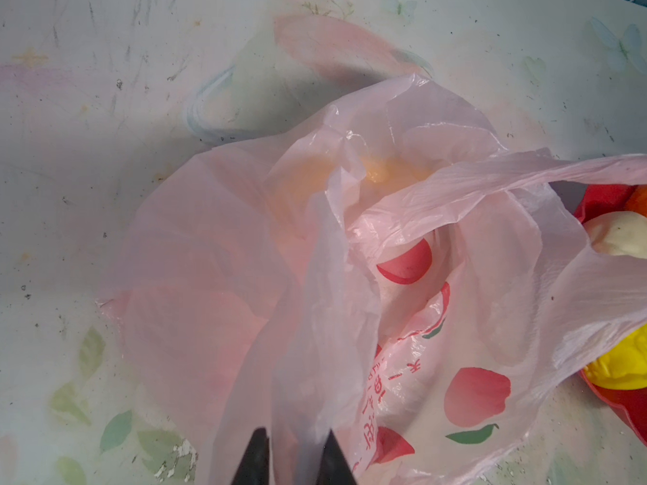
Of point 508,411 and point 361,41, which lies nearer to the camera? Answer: Point 508,411.
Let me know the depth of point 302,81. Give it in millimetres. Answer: ~319 millimetres.
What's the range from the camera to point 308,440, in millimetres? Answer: ~83 millimetres.
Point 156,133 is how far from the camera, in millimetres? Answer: ~257 millimetres.
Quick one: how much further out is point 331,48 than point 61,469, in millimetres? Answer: ~153 millimetres.
